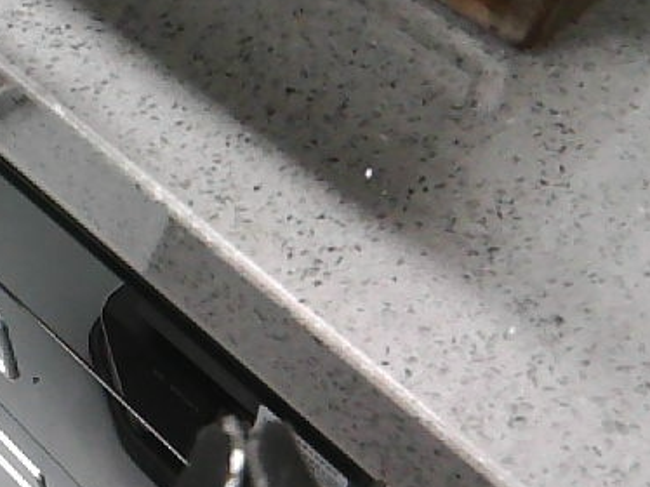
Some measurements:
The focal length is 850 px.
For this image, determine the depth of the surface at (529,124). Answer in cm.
Somewhere near 25.5 centimetres.

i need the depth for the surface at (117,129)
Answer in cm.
About 23.1 centimetres.

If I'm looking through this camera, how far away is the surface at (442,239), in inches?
8.8 inches, roughly.

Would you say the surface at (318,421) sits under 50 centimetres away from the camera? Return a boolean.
true

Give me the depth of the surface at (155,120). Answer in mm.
I'd say 235 millimetres.

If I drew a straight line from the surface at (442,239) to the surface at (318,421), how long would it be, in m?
Best guess: 0.058 metres.

